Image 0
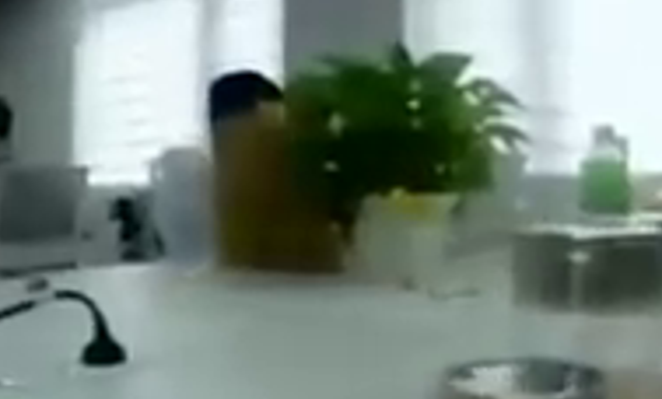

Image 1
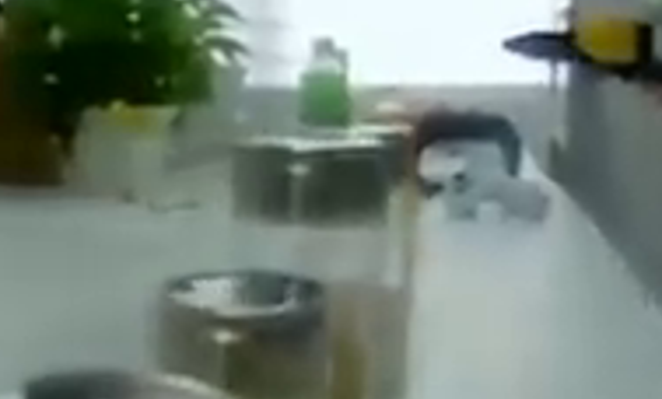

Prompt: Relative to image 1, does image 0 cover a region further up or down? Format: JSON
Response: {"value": "up"}

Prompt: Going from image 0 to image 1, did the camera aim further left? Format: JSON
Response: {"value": "no"}

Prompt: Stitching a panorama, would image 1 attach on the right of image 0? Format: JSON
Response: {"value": "yes"}

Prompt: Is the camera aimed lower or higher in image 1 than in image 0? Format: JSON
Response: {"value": "lower"}

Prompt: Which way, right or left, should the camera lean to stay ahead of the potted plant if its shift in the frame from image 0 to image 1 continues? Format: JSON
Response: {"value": "left"}

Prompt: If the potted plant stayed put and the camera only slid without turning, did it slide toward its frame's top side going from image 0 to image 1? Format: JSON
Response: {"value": "no"}

